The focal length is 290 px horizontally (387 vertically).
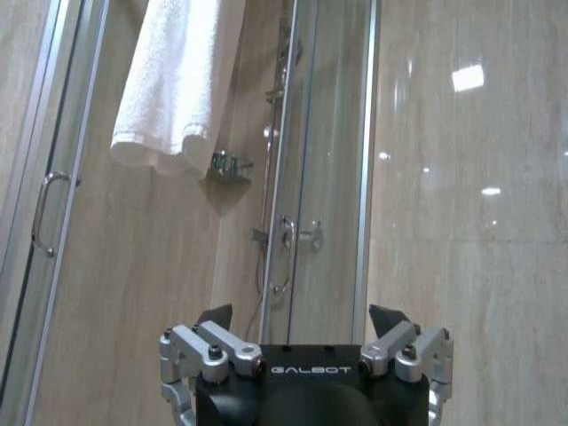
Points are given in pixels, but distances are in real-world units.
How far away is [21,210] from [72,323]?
35.1 centimetres

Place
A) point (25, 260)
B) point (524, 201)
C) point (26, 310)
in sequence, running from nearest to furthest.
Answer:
point (26, 310), point (524, 201), point (25, 260)

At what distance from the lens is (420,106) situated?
1002mm

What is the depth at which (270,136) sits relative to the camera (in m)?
1.463

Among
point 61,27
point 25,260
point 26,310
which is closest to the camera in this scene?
point 26,310

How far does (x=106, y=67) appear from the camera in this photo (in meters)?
1.193

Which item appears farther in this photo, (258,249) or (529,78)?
(258,249)

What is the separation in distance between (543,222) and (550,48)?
0.377 meters

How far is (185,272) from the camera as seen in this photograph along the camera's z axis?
57.39 inches

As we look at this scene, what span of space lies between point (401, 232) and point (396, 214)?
0.050 metres

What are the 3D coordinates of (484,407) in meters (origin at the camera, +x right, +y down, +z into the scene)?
(0.524, 0.384, 0.760)

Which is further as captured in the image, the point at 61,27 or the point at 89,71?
the point at 61,27

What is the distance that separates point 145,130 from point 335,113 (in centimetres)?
85.3

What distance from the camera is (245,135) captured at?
1.607 m

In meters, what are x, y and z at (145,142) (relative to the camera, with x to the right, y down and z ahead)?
(-0.262, -0.101, 0.529)

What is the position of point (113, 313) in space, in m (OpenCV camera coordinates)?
(-0.731, 0.309, 1.199)

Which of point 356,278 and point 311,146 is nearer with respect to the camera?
point 356,278

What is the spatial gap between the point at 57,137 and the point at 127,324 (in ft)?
2.354

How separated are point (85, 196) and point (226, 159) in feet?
2.118

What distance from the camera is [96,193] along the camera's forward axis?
1161mm

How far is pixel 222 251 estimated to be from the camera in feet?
5.148

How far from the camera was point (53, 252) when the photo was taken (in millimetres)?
696

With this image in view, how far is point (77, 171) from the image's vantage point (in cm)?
71.0
